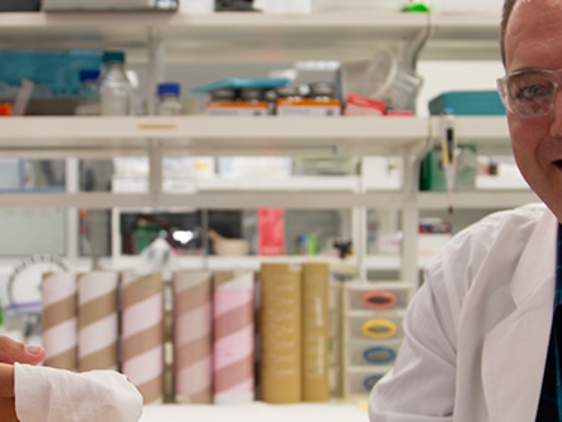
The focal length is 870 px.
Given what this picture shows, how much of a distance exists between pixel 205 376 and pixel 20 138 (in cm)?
87

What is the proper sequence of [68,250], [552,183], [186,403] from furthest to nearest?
[68,250]
[186,403]
[552,183]

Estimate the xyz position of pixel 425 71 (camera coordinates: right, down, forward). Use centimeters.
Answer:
(93, -90, 579)

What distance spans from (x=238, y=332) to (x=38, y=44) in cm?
116

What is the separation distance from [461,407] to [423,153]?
140cm

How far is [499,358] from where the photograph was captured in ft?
4.61

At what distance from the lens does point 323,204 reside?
9.41 feet

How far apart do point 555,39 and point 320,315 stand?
1347 millimetres

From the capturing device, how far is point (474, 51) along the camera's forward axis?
310 cm

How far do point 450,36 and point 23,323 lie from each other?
5.75 feet

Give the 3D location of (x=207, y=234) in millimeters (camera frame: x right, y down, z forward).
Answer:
(-445, 139, 5226)

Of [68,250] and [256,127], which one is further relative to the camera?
[68,250]

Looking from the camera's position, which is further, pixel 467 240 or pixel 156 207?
pixel 156 207

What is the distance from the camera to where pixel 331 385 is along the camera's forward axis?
8.82ft

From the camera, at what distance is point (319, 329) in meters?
2.50

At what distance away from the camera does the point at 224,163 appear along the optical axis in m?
5.24

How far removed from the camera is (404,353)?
5.07 ft

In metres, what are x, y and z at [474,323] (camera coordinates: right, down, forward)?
(0.32, 0.19, 1.46)

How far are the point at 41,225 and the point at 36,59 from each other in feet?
9.04

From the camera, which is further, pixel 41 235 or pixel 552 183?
pixel 41 235

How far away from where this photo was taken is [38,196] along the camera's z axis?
109 inches

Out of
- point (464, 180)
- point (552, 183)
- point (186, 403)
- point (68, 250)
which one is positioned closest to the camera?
point (552, 183)

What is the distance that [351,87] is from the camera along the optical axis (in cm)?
284
